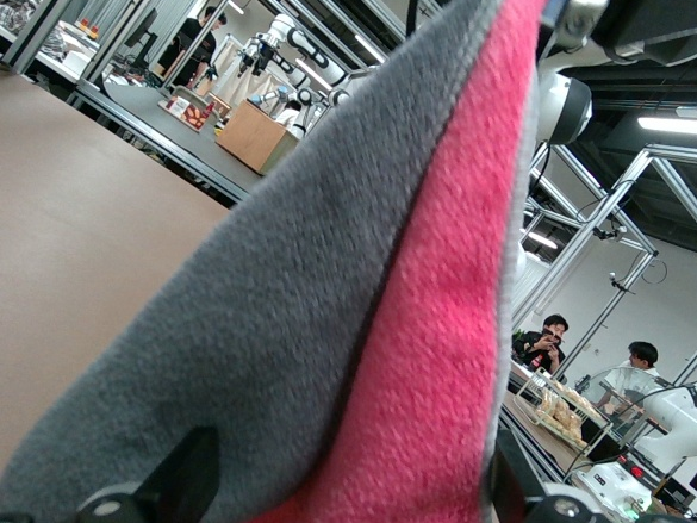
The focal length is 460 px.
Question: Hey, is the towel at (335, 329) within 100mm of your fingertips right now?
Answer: Yes.

